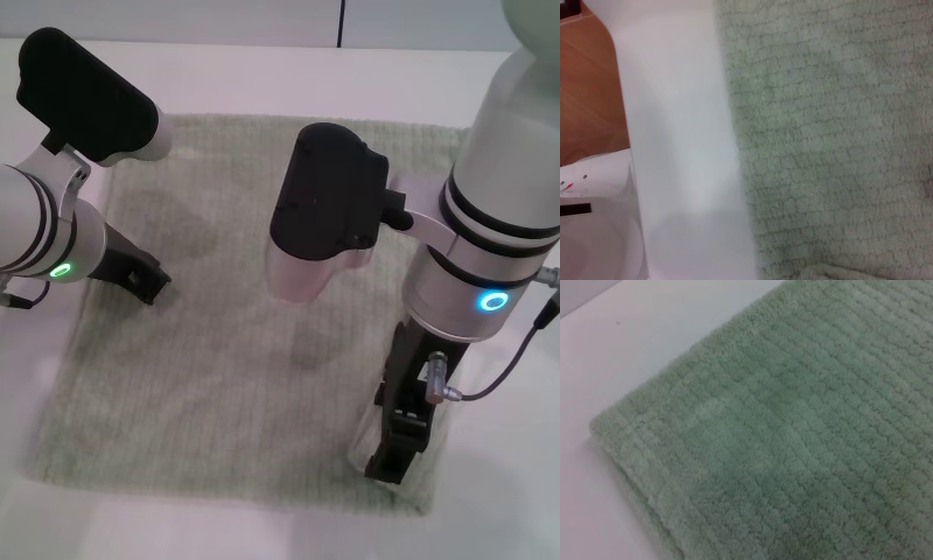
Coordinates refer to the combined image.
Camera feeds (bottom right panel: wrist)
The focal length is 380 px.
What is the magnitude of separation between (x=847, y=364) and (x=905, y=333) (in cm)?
4.3

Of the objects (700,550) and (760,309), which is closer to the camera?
(700,550)

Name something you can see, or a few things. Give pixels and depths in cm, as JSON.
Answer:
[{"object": "table", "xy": [630, 341], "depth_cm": 29.0}]

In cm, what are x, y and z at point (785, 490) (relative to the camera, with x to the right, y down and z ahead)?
(2.1, 3.8, 20.4)

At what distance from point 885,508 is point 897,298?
147 mm

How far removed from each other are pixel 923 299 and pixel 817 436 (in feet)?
0.409

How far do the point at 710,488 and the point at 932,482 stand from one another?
116 mm

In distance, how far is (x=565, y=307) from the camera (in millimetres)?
310

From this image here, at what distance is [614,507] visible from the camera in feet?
0.739

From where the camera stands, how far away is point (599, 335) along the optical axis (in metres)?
0.298

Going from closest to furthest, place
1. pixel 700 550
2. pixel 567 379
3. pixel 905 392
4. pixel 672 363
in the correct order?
pixel 700 550 → pixel 905 392 → pixel 672 363 → pixel 567 379

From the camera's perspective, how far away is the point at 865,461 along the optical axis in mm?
207

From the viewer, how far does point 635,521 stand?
0.219 meters

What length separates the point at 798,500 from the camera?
0.201 meters

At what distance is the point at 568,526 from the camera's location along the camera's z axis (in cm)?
22.4

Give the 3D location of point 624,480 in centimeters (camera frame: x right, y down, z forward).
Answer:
(-7.2, 3.6, 22.5)

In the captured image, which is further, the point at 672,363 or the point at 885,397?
the point at 672,363

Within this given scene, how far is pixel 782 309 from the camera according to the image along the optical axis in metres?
0.264
